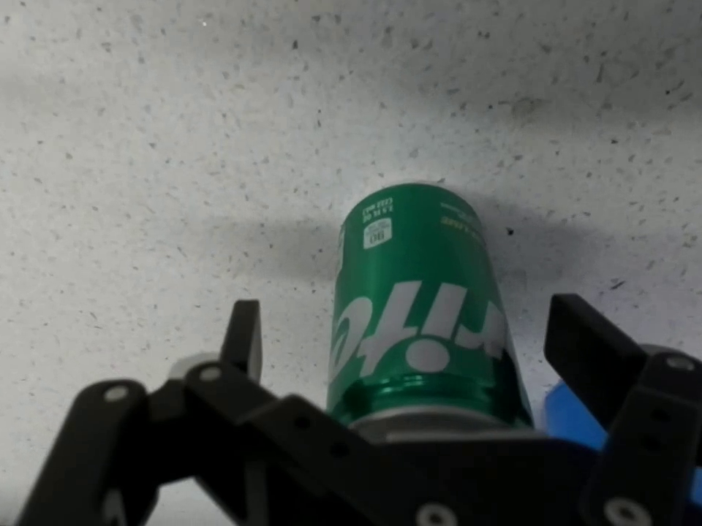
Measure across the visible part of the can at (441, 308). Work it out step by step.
Actual size ~ 5.3 cm
Edges: (332, 318), (502, 303)
Apparent size = sqrt((502 - 332)**2 + (318 - 303)**2) = 171 px
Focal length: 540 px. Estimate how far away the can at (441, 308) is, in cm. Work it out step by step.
Depth = focal length * actual size / apparent size = 540 * 5.3 / 171 = 16.7 cm
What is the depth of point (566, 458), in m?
0.093
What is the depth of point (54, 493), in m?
0.084
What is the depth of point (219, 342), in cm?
26.9
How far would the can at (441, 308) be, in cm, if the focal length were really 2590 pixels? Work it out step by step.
Depth = focal length * actual size / apparent size = 2590 * 5.3 / 171 = 80.3 cm
